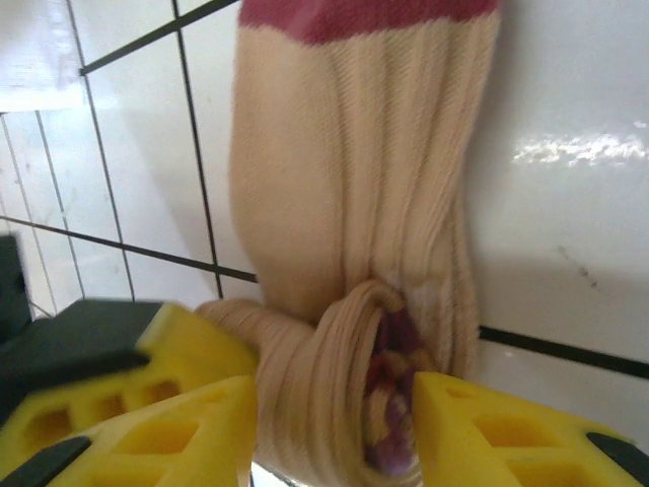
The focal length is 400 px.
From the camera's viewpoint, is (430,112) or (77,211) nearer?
(430,112)

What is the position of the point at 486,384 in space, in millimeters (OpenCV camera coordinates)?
(43, 36, 106)

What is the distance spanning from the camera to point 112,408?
0.096 m

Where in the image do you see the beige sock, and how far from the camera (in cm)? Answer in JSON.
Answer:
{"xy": [345, 183], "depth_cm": 10.3}

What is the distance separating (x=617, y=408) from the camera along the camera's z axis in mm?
87

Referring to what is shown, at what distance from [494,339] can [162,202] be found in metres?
0.162

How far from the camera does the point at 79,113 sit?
0.774ft

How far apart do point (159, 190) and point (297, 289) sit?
106 millimetres

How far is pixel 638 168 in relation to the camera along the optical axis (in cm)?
7.4

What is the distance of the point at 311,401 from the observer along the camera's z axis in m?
0.098

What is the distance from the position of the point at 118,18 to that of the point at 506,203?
7.42 inches

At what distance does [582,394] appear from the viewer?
91 mm

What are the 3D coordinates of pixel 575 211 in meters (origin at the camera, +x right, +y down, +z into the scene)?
(0.052, -0.008, 0.083)

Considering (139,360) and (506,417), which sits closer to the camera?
(506,417)

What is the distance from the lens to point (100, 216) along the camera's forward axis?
0.256 metres

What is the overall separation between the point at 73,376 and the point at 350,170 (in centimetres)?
8.1

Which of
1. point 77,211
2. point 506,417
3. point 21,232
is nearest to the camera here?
point 506,417

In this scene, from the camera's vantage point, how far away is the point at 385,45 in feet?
0.271
